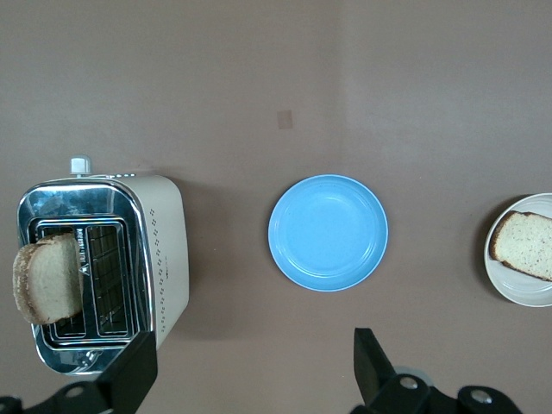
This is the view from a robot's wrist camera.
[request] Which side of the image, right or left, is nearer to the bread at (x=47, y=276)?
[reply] Left.
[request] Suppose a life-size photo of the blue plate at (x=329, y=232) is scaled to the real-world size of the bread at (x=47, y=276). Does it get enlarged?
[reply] No.
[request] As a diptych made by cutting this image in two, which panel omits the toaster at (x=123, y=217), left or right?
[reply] Right.
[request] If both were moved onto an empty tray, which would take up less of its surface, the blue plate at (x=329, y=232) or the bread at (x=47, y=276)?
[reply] The bread.
